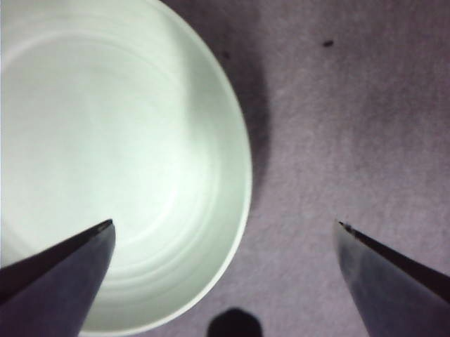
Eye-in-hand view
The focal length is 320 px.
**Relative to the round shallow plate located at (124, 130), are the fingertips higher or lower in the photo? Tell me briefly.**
The fingertips are lower in the photo.

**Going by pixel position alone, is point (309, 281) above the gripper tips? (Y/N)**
N.

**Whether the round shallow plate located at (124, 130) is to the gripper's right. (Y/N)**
N

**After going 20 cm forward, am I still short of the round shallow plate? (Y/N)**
N

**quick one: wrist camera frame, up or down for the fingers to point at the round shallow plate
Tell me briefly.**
That's a move up.

